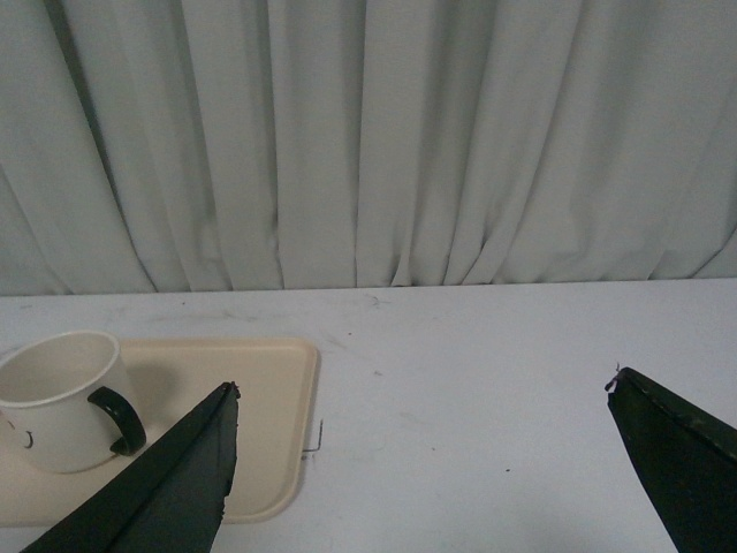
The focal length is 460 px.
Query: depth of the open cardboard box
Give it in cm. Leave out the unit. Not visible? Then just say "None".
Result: None
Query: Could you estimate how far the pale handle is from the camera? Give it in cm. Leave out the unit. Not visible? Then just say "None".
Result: None
